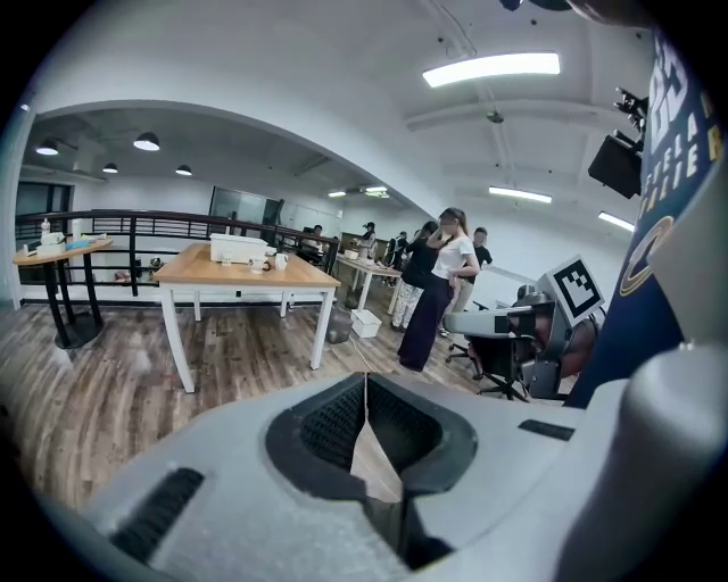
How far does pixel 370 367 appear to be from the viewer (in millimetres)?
1518

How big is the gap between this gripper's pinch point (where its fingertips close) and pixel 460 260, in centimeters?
143.0

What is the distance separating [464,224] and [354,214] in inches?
259.77

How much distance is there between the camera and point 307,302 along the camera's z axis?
243.1cm

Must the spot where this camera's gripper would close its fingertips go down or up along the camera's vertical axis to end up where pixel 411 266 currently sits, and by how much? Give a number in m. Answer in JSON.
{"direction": "up", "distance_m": 0.365}

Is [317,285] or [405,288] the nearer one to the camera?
[317,285]

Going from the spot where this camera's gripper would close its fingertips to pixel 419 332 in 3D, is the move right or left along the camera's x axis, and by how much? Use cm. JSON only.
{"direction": "right", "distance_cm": 52.0}

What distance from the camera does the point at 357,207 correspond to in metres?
6.932

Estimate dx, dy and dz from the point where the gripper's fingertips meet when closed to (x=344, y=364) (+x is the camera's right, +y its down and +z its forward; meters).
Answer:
(-0.173, 0.620, 1.367)

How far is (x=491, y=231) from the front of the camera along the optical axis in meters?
3.688

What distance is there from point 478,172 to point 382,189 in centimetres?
272.0

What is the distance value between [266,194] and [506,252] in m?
7.971

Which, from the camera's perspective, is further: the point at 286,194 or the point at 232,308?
the point at 286,194

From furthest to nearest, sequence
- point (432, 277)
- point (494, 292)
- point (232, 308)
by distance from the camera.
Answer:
1. point (494, 292)
2. point (232, 308)
3. point (432, 277)

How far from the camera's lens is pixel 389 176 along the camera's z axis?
259.2 centimetres

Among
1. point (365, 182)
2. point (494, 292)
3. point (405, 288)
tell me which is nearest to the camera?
point (405, 288)

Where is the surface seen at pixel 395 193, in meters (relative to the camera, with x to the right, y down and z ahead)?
(0.625, -1.833, 2.970)

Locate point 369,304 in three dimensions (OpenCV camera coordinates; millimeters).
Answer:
(128, 261, 3204)

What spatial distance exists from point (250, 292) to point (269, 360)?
1.153 meters

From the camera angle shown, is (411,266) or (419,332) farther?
(411,266)

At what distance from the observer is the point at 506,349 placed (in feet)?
0.583

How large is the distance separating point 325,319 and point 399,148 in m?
3.179

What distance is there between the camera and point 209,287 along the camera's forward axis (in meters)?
0.647

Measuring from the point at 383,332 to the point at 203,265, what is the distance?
2.055 meters

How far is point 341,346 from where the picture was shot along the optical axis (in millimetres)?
1740

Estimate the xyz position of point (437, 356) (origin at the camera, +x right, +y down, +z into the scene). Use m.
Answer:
(0.918, 0.812, 1.924)

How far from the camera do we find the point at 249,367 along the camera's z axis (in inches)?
43.75
